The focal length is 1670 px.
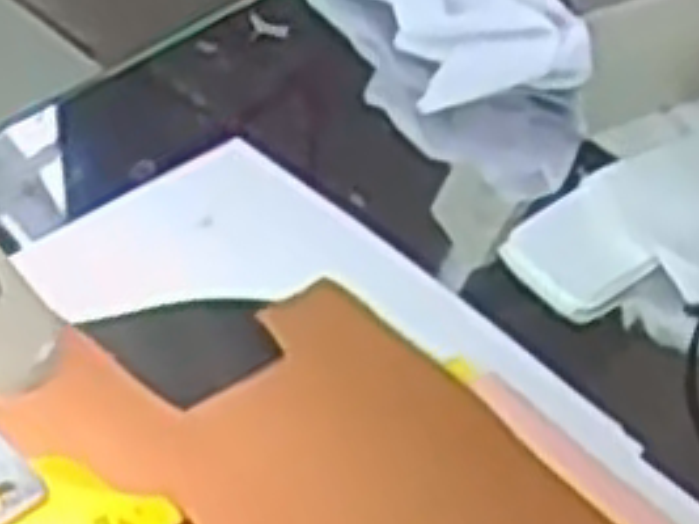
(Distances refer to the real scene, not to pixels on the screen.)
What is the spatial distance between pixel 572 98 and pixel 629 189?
0.196 feet

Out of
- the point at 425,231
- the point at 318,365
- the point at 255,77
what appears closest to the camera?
the point at 318,365

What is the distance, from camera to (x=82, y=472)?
1.452 ft

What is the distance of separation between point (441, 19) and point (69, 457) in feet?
0.69

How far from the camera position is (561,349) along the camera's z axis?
502mm

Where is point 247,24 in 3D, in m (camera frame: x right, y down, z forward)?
(-0.037, -0.085, 0.603)

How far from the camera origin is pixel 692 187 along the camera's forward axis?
0.55m

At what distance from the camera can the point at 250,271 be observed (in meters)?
0.52

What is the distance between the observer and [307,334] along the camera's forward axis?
0.50 m

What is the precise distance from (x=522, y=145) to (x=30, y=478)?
24.2 centimetres

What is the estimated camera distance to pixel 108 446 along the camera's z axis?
1.529 feet

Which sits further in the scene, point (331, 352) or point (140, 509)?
point (331, 352)

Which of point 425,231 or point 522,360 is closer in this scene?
point 522,360

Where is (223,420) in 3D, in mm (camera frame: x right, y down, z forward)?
(-36, 45, 477)

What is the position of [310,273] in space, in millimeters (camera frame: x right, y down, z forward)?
(-12, 4, 517)

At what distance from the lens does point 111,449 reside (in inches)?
18.34

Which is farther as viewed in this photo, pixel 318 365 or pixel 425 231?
pixel 425 231

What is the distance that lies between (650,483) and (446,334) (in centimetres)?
7.7

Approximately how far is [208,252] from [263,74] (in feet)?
0.29

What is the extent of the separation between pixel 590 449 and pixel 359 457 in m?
0.07

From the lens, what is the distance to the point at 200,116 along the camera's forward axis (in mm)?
566

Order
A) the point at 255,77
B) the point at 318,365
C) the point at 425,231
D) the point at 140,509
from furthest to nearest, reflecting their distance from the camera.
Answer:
the point at 425,231
the point at 255,77
the point at 318,365
the point at 140,509

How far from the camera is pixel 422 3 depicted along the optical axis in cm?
57.3
